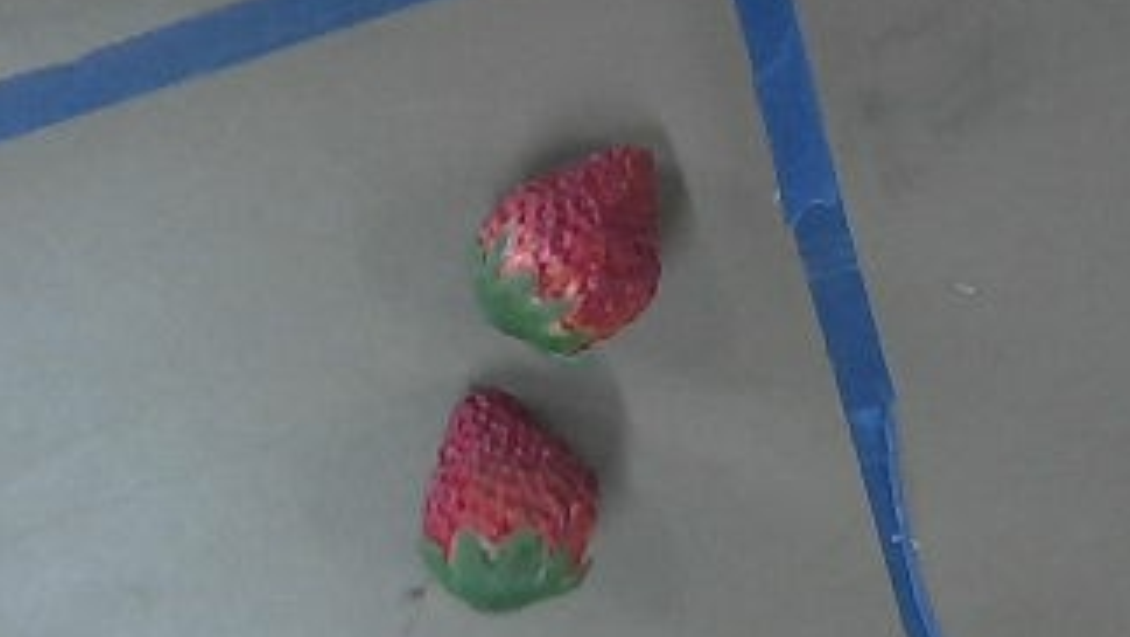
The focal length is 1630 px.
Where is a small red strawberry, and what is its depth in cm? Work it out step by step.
Location: (516, 491)
Opposite edges: (492, 612), (527, 412)
Span in pixels = sqrt((527 - 492)^2 + (612 - 412)^2) = 203 px
True span ≈ 3.6 cm
Distance from the camera = focal length * true span / span in pixels = 1630 * 3.6 / 203 = 28.9 cm
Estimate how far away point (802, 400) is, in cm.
30.6
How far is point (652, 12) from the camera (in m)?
0.288
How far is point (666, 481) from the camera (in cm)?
30.9
